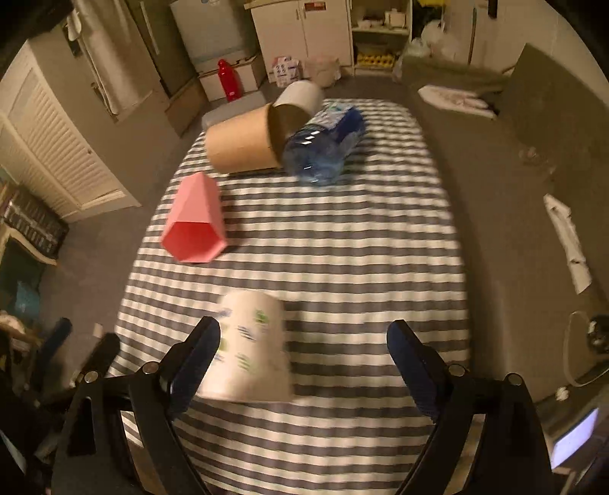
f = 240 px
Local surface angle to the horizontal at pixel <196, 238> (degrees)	89 degrees
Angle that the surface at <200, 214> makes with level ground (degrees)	32 degrees
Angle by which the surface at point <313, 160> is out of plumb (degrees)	2 degrees
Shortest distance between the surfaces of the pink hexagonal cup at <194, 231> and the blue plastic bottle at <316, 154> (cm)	8.0 cm
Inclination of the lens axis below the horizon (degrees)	59 degrees
